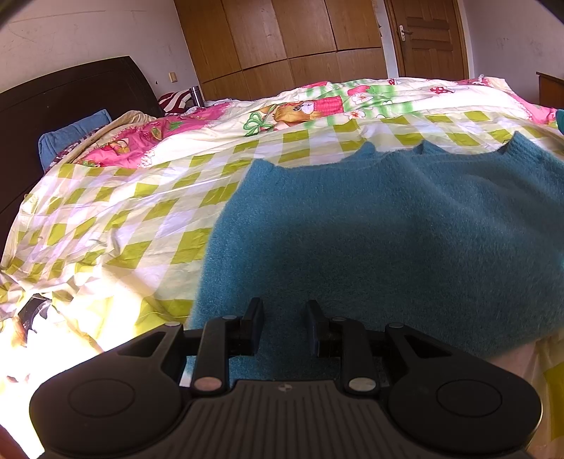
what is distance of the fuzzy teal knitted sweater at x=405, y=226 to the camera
approx. 16.9 cm
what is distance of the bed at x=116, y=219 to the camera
approx. 41.6 cm
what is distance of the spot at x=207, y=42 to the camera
approx. 172.4 cm
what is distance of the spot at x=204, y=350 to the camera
approx. 7.6 cm
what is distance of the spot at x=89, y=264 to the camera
approx. 32.5 cm
